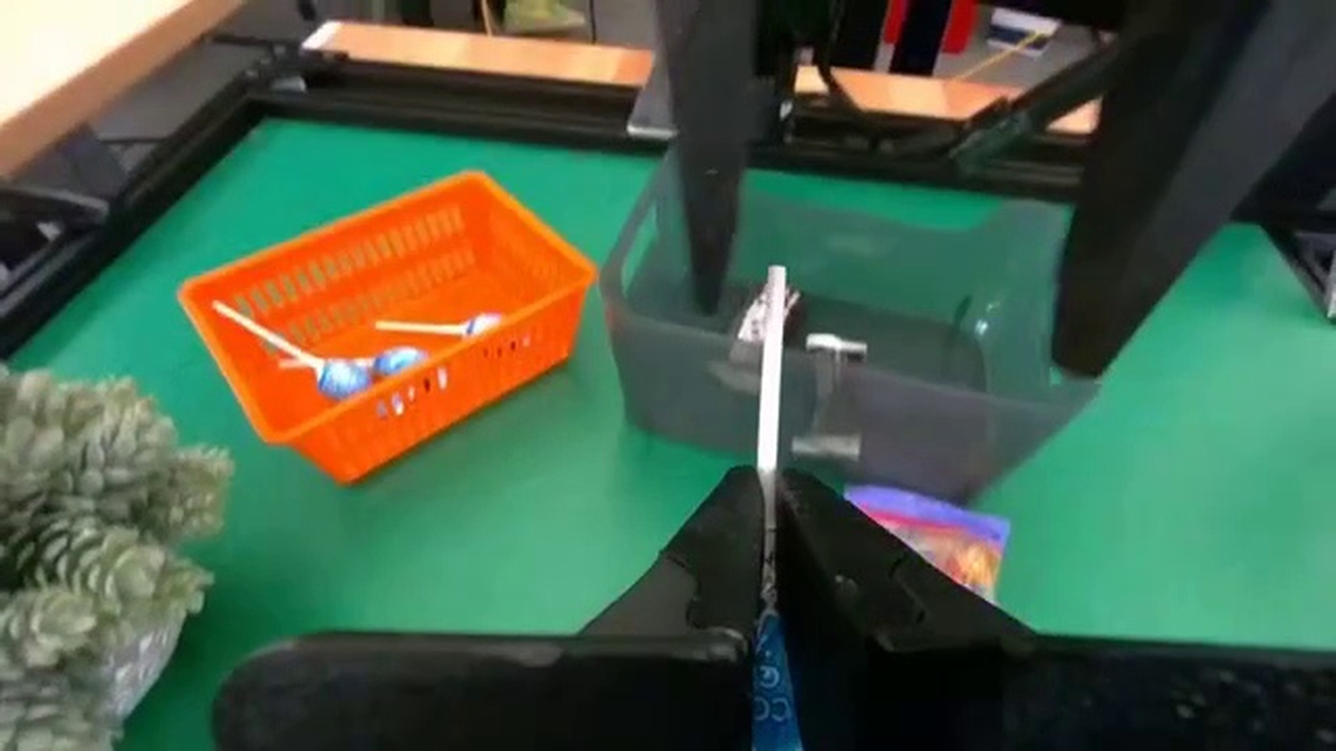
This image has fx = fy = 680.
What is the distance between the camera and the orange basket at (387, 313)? 36.4cm.
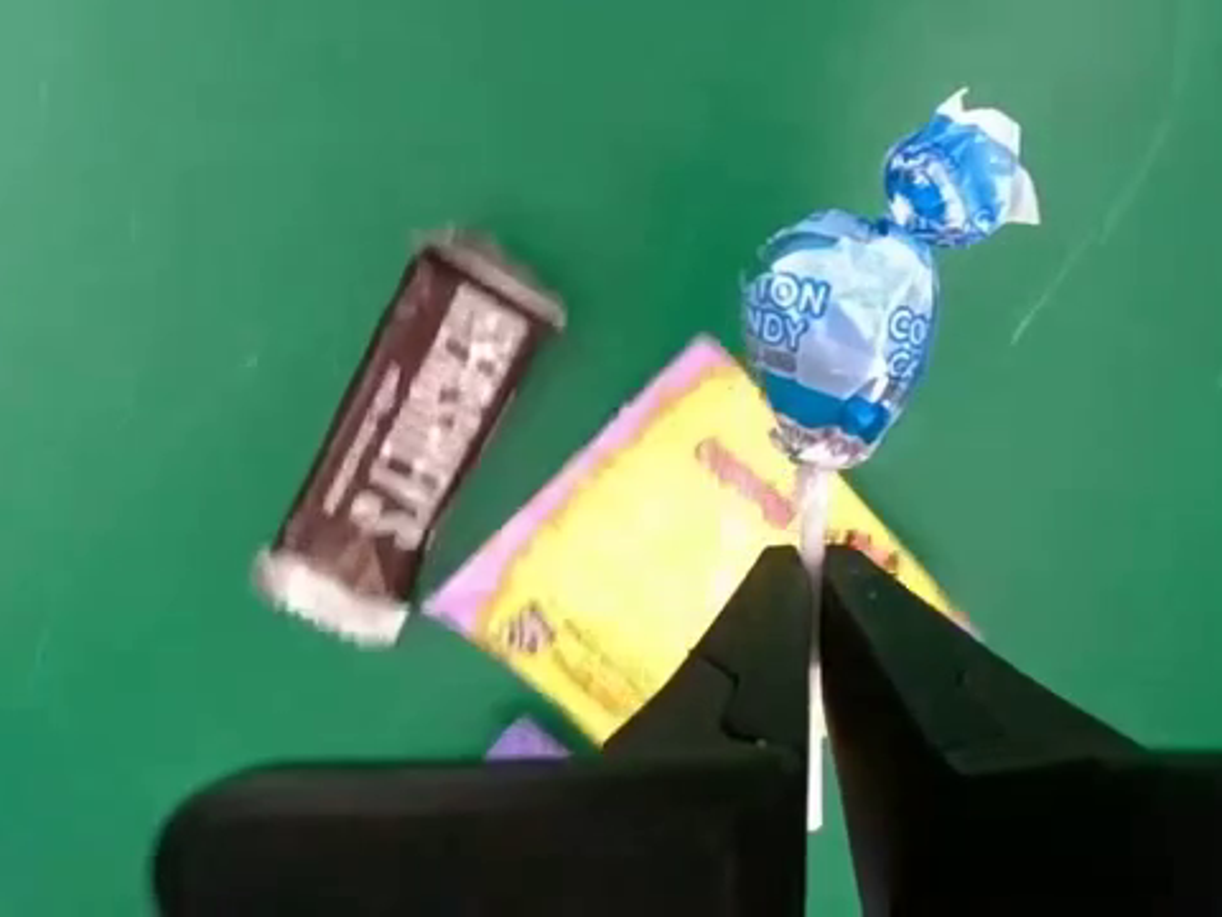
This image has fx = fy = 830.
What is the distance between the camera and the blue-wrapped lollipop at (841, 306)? 8.4cm.
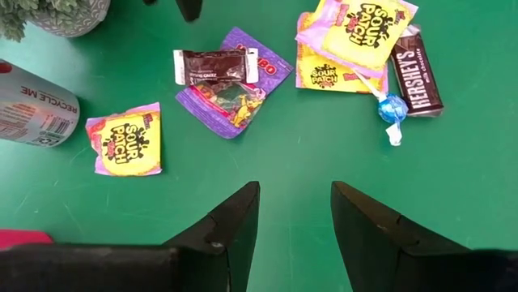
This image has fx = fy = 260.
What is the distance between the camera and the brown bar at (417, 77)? 21.6cm.
